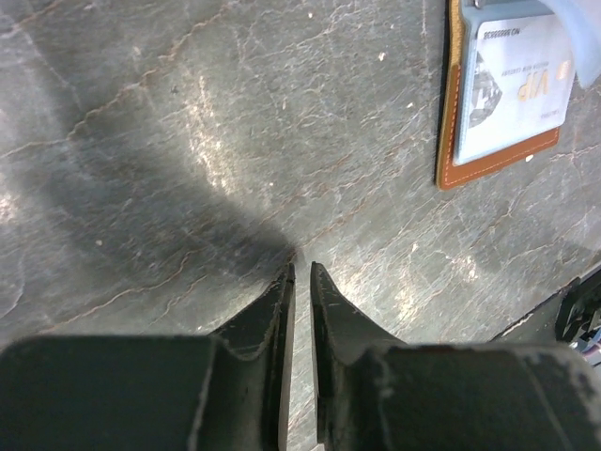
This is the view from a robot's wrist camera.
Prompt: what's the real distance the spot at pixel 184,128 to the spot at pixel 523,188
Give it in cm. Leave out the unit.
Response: 21.2

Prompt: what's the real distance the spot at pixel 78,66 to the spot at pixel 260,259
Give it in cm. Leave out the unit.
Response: 8.4

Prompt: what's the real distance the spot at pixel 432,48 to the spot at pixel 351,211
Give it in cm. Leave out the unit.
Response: 7.4

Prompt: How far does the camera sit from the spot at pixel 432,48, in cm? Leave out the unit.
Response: 14.9

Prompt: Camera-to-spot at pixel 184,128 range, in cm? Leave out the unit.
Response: 11.0

